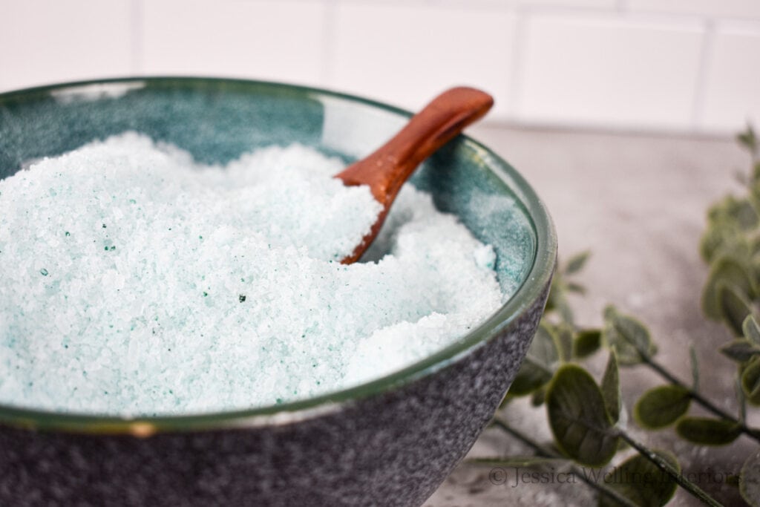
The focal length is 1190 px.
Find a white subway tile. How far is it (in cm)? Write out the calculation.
Pixel: (608, 71)
Edge pixels: (522, 70), (697, 73)
Apparent size = √((697 − 522)² + (73 − 70)²) = 175 px
True size ≈ 14.3 cm
Distance = focal length × true size ÷ apparent size = 1190 × 14.3 ÷ 175 = 97.2 cm
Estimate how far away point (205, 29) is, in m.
0.933
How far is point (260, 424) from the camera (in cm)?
42.2
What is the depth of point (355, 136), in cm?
60.8
